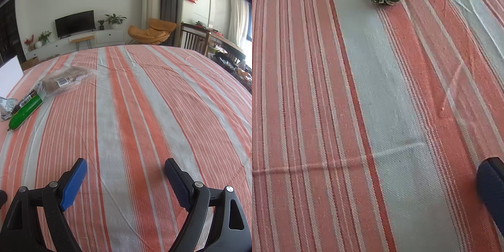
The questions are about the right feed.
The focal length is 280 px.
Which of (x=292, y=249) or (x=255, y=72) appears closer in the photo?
(x=292, y=249)

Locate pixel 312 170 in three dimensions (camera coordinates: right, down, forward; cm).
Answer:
(-2.8, 1.9, 11.4)

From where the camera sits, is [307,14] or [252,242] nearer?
[252,242]

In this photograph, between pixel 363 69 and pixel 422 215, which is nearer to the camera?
pixel 422 215

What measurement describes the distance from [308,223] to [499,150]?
91 millimetres

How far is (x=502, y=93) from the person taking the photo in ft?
0.451

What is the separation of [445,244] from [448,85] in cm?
7.8

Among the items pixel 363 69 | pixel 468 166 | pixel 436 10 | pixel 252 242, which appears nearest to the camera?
pixel 252 242

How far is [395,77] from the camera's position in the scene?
13.8cm

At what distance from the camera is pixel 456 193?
0.112 m

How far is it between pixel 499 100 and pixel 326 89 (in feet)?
0.294

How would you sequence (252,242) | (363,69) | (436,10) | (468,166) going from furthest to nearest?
(436,10) > (363,69) > (468,166) > (252,242)

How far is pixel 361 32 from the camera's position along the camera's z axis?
5.96 inches

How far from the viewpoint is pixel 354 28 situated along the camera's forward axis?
0.153m

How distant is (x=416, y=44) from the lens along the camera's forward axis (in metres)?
0.150

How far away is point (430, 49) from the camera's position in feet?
0.490

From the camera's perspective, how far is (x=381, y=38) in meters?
0.150

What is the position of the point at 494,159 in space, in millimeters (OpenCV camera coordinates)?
(49, 15, 108)

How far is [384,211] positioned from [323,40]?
0.098m

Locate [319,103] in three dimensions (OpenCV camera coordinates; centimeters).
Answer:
(-2.8, -1.1, 12.9)

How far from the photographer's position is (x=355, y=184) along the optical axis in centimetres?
11.2

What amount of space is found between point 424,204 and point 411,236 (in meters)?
0.014

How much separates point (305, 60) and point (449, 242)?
0.113 m
